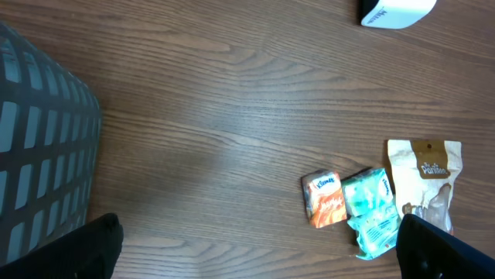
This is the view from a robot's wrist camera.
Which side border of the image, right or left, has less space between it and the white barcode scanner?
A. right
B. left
A
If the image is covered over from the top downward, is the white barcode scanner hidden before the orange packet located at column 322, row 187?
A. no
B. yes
B
